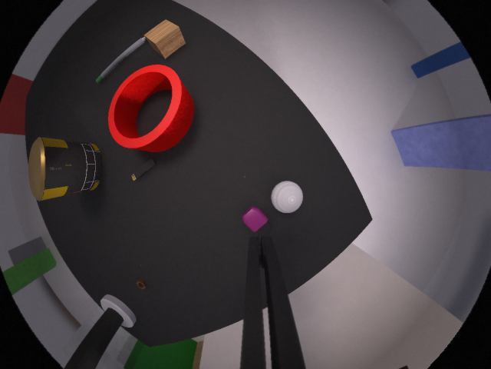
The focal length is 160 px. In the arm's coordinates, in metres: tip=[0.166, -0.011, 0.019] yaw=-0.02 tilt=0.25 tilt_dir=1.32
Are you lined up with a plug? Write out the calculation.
Plug: at (256, 221)
Going straight down, the gripper lands at: (253, 220)
Gap right in the image ~ 0.004 m
Gap up in the image ~ -0.001 m
Image right, in the arm's axes = (cos(yaw), sin(yaw)) = (cos(-0.02), sin(-0.02)) = (1.000, -0.020)
Image up, in the arm's axes = (-sin(yaw), cos(yaw)) = (0.020, 1.000)
Move = gap right * image right + gap up * image up = 0.004 * (1.000, -0.020) + (-0.001) * (0.020, 1.000) = (0.004, -0.001) m
Goal = tip + move = (0.166, -0.011) + (0.004, -0.001) = (0.170, -0.012) m
Length of the move = sqrt(0.004**2 + (-0.001)**2) = 0.004 m
Lined up (within 0.02 m)? 0.004 < 0.02, so yes
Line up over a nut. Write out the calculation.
Nut: at (140, 284)
Going straight down, the gripper lands at: (253, 220)
Gap right in the image ~ -0.180 m
Gap up in the image ~ -0.129 m
Image right, in the arm's axes = (cos(yaw), sin(yaw)) = (cos(-0.02), sin(-0.02)) = (1.000, -0.020)
Image up, in the arm's axes = (-sin(yaw), cos(yaw)) = (0.020, 1.000)
Move = gap right * image right + gap up * image up = -0.180 * (1.000, -0.020) + (-0.129) * (0.020, 1.000) = (-0.183, -0.125) m
Goal = tip + move = (0.166, -0.011) + (-0.183, -0.125) = (-0.017, -0.136) m
Length of the move = sqrt((-0.183)**2 + (-0.125)**2) = 0.222 m
Lined up before moving (within 0.02 m)? 0.222 >= 0.02, so no
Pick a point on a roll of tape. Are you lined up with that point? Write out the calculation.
Roll of tape: at (133, 101)
Going straight down, the gripper lands at: (253, 220)
Gap right in the image ~ -0.153 m
Gap up in the image ~ 0.145 m
Image right, in the arm's axes = (cos(yaw), sin(yaw)) = (cos(-0.02), sin(-0.02)) = (1.000, -0.020)
Image up, in the arm's axes = (-sin(yaw), cos(yaw)) = (0.020, 1.000)
Move = gap right * image right + gap up * image up = -0.153 * (1.000, -0.020) + 0.145 * (0.020, 1.000) = (-0.150, 0.148) m
Goal = tip + move = (0.166, -0.011) + (-0.150, 0.148) = (0.016, 0.137) m
Length of the move = sqrt((-0.150)**2 + 0.148**2) = 0.211 m
Lined up (within 0.02 m)? 0.211 >= 0.02, so no
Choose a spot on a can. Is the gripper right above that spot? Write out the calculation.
Can: at (75, 167)
Going straight down, the gripper lands at: (253, 220)
Gap right in the image ~ -0.219 m
Gap up in the image ~ 0.064 m
Image right, in the arm's axes = (cos(yaw), sin(yaw)) = (cos(-0.02), sin(-0.02)) = (1.000, -0.020)
Image up, in the arm's axes = (-sin(yaw), cos(yaw)) = (0.020, 1.000)
Move = gap right * image right + gap up * image up = -0.219 * (1.000, -0.020) + 0.064 * (0.020, 1.000) = (-0.218, 0.068) m
Goal = tip + move = (0.166, -0.011) + (-0.218, 0.068) = (-0.052, 0.057) m
Length of the move = sqrt((-0.218)**2 + 0.068**2) = 0.228 m
Lined up (within 0.02 m)? 0.228 >= 0.02, so no
